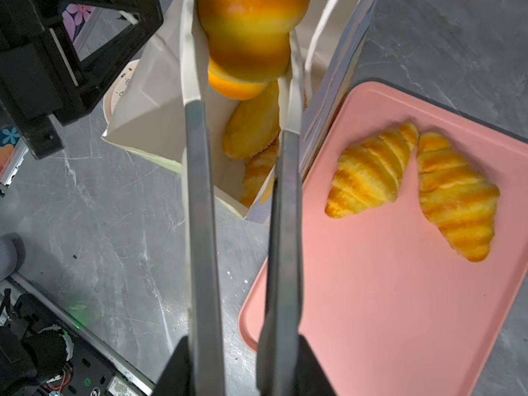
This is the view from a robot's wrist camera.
<question>Were the pink tray located at column 397, row 314 exchanged with an item placed at the very middle of the picture, in which direction, left or right, would the pink tray located at column 397, row 314 be carried?</question>
<answer>Left.</answer>
<question>Is a rightward sweep from the image centre the one that risks meeting the pink tray located at column 397, row 314?</question>
<answer>Yes.</answer>
